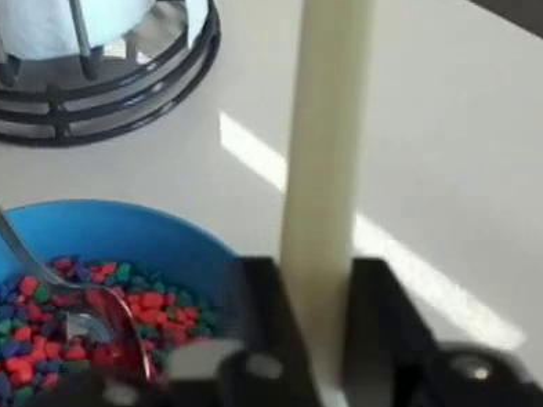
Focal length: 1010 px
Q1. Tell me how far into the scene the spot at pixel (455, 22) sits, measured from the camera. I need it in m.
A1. about 0.574 m

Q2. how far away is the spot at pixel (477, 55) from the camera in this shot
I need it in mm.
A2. about 555 mm

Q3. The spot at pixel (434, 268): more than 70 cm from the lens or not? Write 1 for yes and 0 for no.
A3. 0

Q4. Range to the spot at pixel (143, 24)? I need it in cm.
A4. about 52.9 cm

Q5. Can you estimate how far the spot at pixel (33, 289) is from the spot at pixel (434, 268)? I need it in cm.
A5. about 17.6 cm

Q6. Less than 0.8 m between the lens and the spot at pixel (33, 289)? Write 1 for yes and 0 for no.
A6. 1

